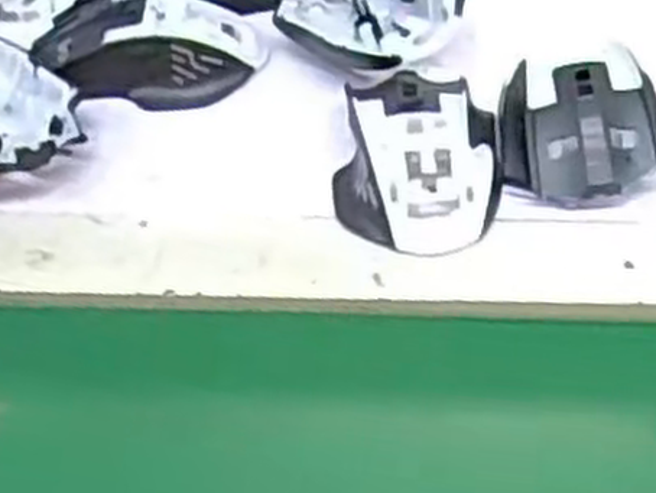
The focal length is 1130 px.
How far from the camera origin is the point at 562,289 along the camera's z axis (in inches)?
18.47

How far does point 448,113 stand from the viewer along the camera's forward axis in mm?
503

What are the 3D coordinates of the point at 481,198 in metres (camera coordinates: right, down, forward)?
(0.067, -0.021, 0.489)

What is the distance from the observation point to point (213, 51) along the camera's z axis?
0.577 metres

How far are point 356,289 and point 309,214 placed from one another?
0.167ft

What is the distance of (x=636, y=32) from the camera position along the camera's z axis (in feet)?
1.905

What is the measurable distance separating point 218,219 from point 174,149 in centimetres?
6.1

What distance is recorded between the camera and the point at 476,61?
0.589m

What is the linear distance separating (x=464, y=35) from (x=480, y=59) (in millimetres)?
22

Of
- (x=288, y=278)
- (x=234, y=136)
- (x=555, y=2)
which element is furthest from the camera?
(x=555, y=2)

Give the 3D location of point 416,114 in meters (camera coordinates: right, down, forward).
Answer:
(0.040, -0.059, 0.503)

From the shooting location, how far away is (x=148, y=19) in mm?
575

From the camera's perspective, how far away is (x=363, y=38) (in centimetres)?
57.8

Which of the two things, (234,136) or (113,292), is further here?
(234,136)

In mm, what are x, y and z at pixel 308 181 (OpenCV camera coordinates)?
(-9, -30, 524)

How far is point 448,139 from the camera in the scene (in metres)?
0.497

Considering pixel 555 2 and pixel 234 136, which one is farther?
pixel 555 2

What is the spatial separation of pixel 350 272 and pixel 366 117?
0.238 ft

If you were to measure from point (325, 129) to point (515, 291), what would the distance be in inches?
5.27

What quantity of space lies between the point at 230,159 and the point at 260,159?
1.5 centimetres

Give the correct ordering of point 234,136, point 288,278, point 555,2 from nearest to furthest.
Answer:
point 288,278
point 234,136
point 555,2

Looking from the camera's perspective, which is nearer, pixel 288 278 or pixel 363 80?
pixel 288 278

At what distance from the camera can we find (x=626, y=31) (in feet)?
1.912
